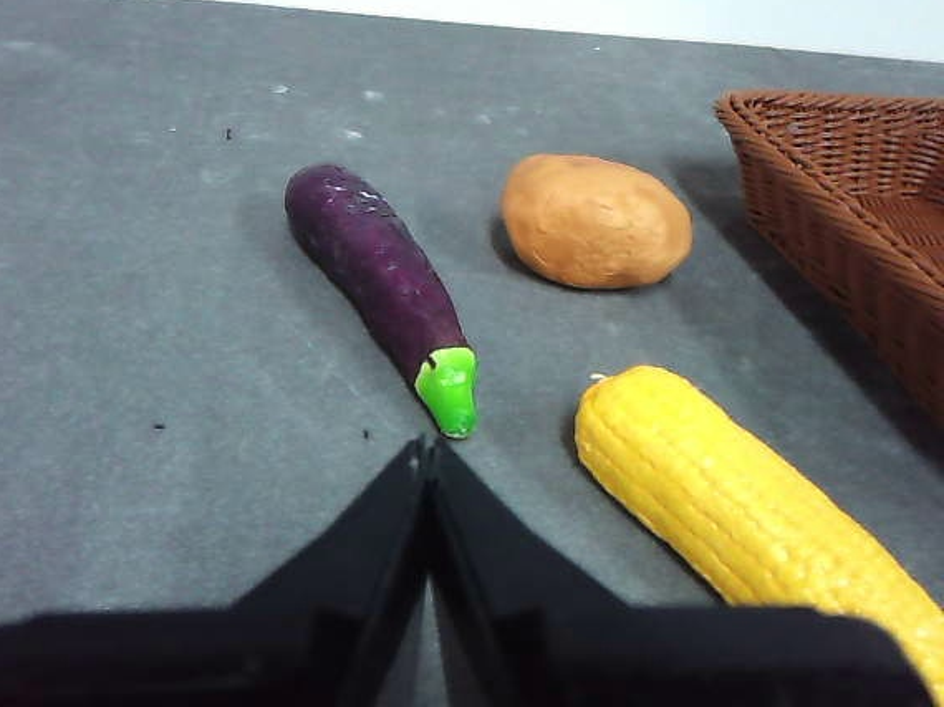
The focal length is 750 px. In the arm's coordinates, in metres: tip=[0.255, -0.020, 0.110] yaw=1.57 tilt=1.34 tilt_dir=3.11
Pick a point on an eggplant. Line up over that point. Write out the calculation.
Eggplant: at (350, 230)
Spot straight below the gripper: below the picture
Gap right in the picture ≈ -0.024 m
Gap up in the picture ≈ 0.190 m
Picture right, in the arm's axes = (cos(yaw), sin(yaw)) = (cos(1.57), sin(1.57)) = (0.001, 1.000)
Picture up, in the arm's axes = (-sin(yaw), cos(yaw)) = (-1.000, 0.001)
Move = gap right * picture right + gap up * picture up = -0.024 * (0.001, 1.000) + 0.190 * (-1.000, 0.001) = (-0.190, -0.024) m
New position = tip + move = (0.255, -0.020) + (-0.190, -0.024) = (0.065, -0.044) m
Length of the move = sqrt((-0.190)^2 + (-0.024)^2) = 0.192 m
Already lined up (within 0.02 m)? 0.192 >= 0.02, so no
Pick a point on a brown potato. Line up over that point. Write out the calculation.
Brown potato: at (592, 222)
Spot straight below the gripper: below the picture
Gap right in the picture ≈ 0.082 m
Gap up in the picture ≈ 0.207 m
Picture right, in the arm's axes = (cos(yaw), sin(yaw)) = (cos(1.57), sin(1.57)) = (0.001, 1.000)
Picture up, in the arm's axes = (-sin(yaw), cos(yaw)) = (-1.000, 0.001)
Move = gap right * picture right + gap up * picture up = 0.082 * (0.001, 1.000) + 0.207 * (-1.000, 0.001) = (-0.207, 0.082) m
New position = tip + move = (0.255, -0.020) + (-0.207, 0.082) = (0.048, 0.062) m
Length of the move = sqrt((-0.207)^2 + 0.082^2) = 0.223 m
Already lined up (within 0.02 m)? 0.223 >= 0.02, so no
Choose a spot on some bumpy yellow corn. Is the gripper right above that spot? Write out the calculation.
Bumpy yellow corn: at (747, 520)
Spot straight below the gripper: below the picture
Gap right in the picture ≈ 0.101 m
Gap up in the picture ≈ 0.051 m
Picture right, in the arm's axes = (cos(yaw), sin(yaw)) = (cos(1.57), sin(1.57)) = (0.001, 1.000)
Picture up, in the arm's axes = (-sin(yaw), cos(yaw)) = (-1.000, 0.001)
Move = gap right * picture right + gap up * picture up = 0.101 * (0.001, 1.000) + 0.051 * (-1.000, 0.001) = (-0.051, 0.101) m
New position = tip + move = (0.255, -0.020) + (-0.051, 0.101) = (0.204, 0.081) m
Length of the move = sqrt((-0.051)^2 + 0.101^2) = 0.113 m
Lined up (within 0.02 m)? 0.113 >= 0.02, so no
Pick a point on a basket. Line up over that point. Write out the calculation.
Basket: at (868, 168)
Spot straight below the gripper: below the picture
Gap right in the picture ≈ 0.283 m
Gap up in the picture ≈ 0.339 m
Picture right, in the arm's axes = (cos(yaw), sin(yaw)) = (cos(1.57), sin(1.57)) = (0.001, 1.000)
Picture up, in the arm's axes = (-sin(yaw), cos(yaw)) = (-1.000, 0.001)
Move = gap right * picture right + gap up * picture up = 0.283 * (0.001, 1.000) + 0.339 * (-1.000, 0.001) = (-0.339, 0.283) m
New position = tip + move = (0.255, -0.020) + (-0.339, 0.283) = (-0.084, 0.263) m
Length of the move = sqrt((-0.339)^2 + 0.283^2) = 0.442 m
Already lined up (within 0.02 m)? 0.442 >= 0.02, so no
